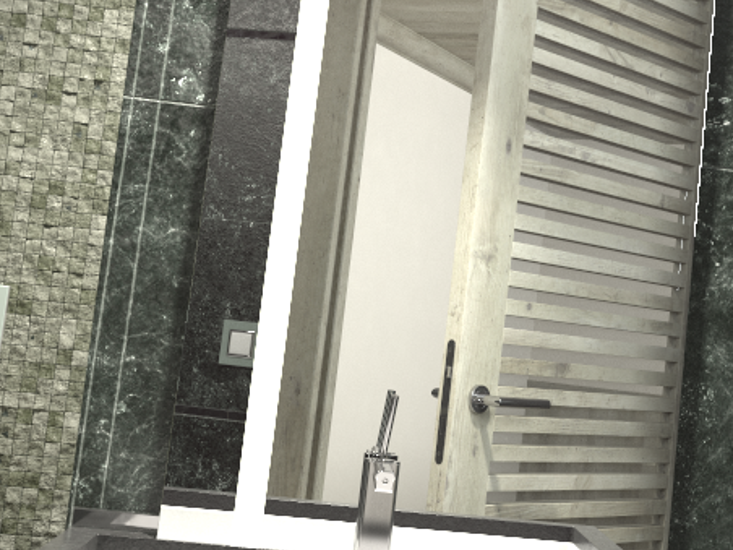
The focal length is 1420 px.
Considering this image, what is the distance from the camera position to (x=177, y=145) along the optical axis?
2.00 metres

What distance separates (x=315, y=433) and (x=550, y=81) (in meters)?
0.58

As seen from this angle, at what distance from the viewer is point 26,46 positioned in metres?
2.00

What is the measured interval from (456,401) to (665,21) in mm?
608

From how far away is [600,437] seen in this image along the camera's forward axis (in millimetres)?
1940

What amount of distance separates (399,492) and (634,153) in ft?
1.85

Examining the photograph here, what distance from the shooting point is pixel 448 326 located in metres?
1.94

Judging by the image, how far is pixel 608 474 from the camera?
6.36ft

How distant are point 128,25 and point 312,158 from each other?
321 mm

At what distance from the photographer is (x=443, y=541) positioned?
1.93 m

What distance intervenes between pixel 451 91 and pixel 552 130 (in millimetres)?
150

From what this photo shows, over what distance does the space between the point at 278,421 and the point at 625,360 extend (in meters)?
0.48

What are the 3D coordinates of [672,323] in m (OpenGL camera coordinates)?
(0.42, -0.07, -1.95)

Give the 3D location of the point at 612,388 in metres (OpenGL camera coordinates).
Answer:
(0.34, -0.16, -1.94)

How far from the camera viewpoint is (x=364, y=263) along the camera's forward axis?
194 cm

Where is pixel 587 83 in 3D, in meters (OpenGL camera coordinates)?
(0.31, 0.27, -1.96)

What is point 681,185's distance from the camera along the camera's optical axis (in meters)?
1.95

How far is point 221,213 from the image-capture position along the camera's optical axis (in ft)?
6.39
